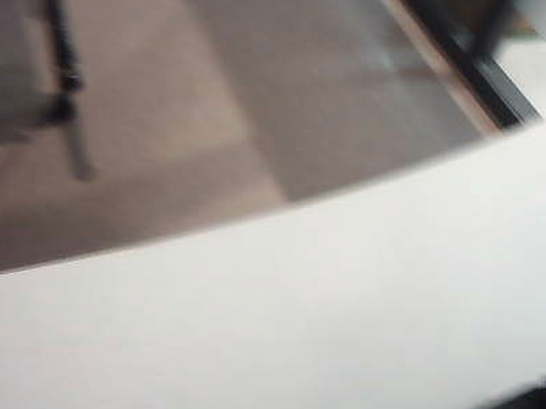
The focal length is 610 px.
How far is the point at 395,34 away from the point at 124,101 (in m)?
0.860

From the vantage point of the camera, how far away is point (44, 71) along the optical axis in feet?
5.020

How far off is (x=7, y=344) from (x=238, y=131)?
3.953 feet

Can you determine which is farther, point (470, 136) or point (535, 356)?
point (470, 136)

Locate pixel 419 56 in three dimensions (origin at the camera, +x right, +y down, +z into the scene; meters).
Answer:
(0.437, -0.442, 1.851)

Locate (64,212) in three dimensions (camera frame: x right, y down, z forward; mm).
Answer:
(-416, 19, 1290)

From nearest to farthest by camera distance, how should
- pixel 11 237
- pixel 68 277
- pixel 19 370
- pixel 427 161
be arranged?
pixel 19 370
pixel 68 277
pixel 11 237
pixel 427 161

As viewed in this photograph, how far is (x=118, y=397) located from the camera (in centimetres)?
33.2

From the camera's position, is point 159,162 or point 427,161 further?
point 427,161

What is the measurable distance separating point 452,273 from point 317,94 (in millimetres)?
1273

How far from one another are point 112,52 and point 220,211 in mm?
544

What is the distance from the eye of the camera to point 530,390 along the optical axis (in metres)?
0.350

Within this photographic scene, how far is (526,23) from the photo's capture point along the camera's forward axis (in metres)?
1.568

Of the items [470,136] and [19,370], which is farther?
[470,136]

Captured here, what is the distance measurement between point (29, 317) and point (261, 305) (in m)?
0.131

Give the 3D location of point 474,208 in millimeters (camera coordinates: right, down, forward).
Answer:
(158, 3, 473)

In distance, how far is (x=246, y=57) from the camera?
169.3 cm

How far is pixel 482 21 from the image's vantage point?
5.706 ft

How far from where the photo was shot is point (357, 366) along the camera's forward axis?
36.9cm

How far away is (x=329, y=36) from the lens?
1.823 metres

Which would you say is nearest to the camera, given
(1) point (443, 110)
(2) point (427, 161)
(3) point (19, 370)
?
(3) point (19, 370)

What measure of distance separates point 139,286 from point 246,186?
3.411ft

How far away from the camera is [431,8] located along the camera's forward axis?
6.273 ft
